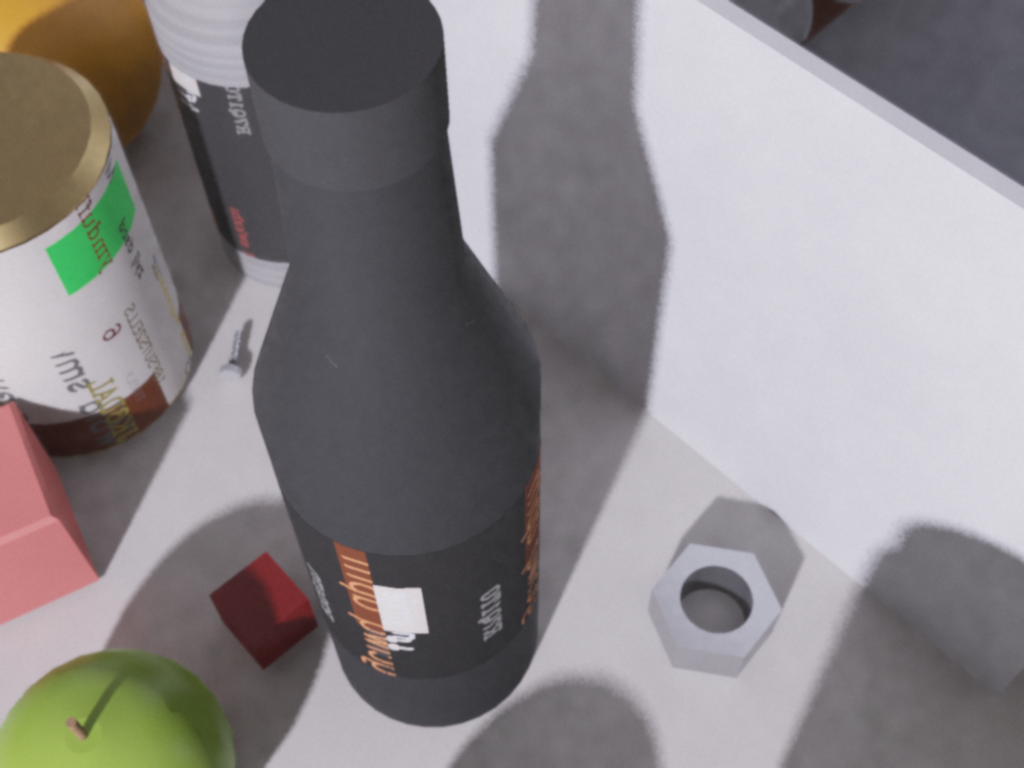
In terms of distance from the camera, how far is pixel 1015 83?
19.78 inches

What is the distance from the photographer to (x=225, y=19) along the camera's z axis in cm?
35.9

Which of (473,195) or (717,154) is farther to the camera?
(473,195)

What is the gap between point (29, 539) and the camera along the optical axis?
1.197 feet

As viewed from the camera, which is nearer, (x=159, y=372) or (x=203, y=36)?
(x=203, y=36)

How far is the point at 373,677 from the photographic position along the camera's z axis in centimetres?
35.1

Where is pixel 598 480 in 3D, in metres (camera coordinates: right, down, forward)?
(0.027, 0.030, 0.417)

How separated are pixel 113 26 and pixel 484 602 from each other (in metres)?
0.25

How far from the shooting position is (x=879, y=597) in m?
0.39

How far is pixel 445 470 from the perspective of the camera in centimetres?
25.5

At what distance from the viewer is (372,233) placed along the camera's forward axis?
0.21 metres

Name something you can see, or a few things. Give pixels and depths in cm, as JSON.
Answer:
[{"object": "nut", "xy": [726, 579], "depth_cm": 38.8}, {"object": "bottle", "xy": [393, 367], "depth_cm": 23.8}]

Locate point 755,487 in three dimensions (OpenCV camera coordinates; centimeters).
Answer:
(7.5, 3.2, 40.8)

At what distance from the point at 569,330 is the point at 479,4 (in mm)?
121

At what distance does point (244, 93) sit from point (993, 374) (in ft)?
0.71

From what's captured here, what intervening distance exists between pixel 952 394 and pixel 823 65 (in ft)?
0.28

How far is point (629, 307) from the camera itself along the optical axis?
1.297 ft

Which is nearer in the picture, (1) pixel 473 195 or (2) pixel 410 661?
(2) pixel 410 661
